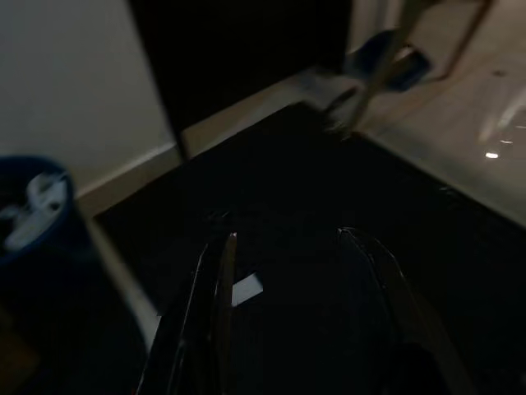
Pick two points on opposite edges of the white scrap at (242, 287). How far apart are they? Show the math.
Physical span ≈ 4.9 cm
Edge pixels: (239, 281), (249, 299)
Apparent span = √((249 − 239)² + (299 − 281)²) = 21 px
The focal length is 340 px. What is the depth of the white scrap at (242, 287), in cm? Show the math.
Depth = focal length × physical span / apparent span = 340 × 4.9 / 21 = 79.3 cm
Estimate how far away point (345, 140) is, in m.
1.157
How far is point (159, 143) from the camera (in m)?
1.063
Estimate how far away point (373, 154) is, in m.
1.102
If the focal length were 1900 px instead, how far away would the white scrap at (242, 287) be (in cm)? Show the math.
Depth = focal length × physical span / apparent span = 1900 × 4.9 / 21 = 443.3 cm
